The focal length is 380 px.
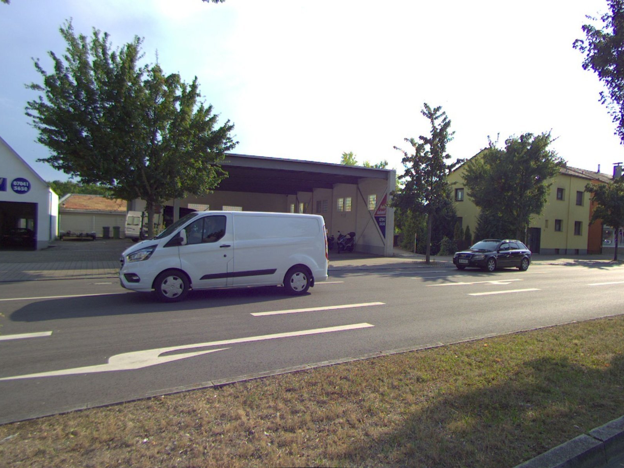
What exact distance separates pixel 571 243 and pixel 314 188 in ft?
82.0

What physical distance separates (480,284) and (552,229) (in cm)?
2872

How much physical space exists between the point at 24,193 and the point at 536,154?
102 ft

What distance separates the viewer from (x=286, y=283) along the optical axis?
35.1 ft

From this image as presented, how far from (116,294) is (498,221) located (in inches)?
1187

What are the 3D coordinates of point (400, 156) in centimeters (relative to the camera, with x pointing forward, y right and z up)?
(1969, 456, 383)

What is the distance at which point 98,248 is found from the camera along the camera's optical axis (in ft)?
65.5

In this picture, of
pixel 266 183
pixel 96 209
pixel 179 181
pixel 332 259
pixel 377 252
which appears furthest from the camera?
pixel 96 209

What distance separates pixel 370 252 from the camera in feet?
78.6

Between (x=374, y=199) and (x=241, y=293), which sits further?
(x=374, y=199)

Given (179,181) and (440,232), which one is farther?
(440,232)

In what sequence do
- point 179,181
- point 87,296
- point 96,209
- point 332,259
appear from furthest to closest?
point 96,209, point 179,181, point 332,259, point 87,296

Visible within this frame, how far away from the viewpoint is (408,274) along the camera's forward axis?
13730mm

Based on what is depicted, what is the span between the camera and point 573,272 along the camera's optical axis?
1608cm

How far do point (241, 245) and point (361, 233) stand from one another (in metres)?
18.7

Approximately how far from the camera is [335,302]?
8.00m

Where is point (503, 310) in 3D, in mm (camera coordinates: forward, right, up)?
(7335, 3690, -1413)

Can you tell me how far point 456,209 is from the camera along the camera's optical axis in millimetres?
37755

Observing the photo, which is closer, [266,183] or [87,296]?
[87,296]

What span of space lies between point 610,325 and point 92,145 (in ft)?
45.7

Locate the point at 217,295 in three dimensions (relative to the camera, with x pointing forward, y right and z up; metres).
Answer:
(8.64, -2.13, -1.34)

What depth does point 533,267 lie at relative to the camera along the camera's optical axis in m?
18.5

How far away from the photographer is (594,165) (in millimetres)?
47841
